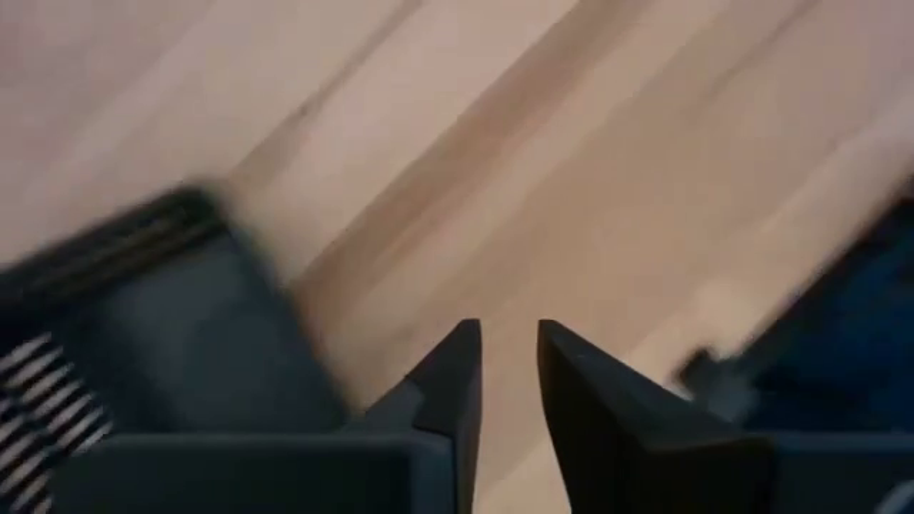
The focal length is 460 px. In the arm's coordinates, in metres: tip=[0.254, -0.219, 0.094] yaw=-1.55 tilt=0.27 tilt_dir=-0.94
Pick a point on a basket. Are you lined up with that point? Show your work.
Basket: pixel (157, 329)
Spot straight below the gripper: (431, 258)
Error right in the image ~ -0.117 m
Error up in the image ~ -0.024 m
Image right, in the arm's axes = (cos(yaw), sin(yaw)) = (cos(-1.55), sin(-1.55)) = (0.021, -1.000)
Image up, in the arm's axes = (-sin(yaw), cos(yaw)) = (1.000, 0.021)
Move = error right * image right + error up * image up = -0.117 * (0.021, -1.000) + (-0.024) * (1.000, 0.021) = (-0.026, 0.116) m
Goal = tip + move = (0.254, -0.219) + (-0.026, 0.116) = (0.228, -0.103) m
Distance to move = sqrt((-0.026)**2 + 0.116**2) = 0.119 m
Lined up (within 0.02 m)? 0.119 >= 0.02, so no
